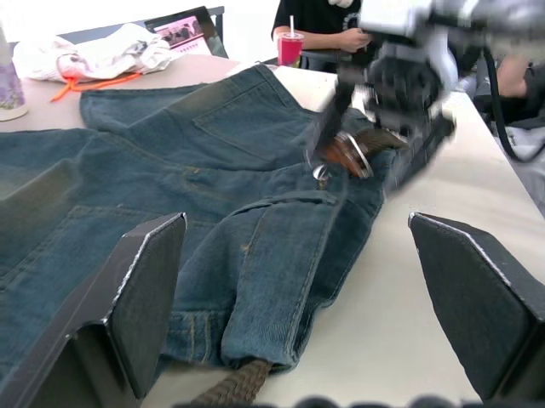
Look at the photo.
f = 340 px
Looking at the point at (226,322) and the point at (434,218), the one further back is the point at (226,322).
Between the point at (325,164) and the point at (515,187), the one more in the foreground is the point at (325,164).
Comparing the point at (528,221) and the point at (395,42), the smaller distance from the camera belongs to the point at (395,42).
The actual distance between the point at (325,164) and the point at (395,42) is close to 11 cm.
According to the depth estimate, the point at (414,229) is 10 cm from the camera.
